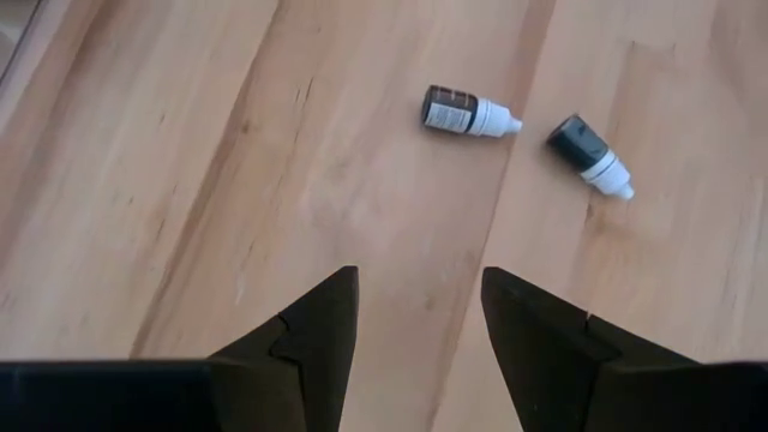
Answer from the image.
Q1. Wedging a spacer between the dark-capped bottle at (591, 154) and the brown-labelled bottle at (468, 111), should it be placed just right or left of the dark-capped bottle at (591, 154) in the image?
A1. Left.

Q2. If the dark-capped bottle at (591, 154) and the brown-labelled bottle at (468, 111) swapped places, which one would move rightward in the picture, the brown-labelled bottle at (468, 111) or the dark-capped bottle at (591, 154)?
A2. The brown-labelled bottle.

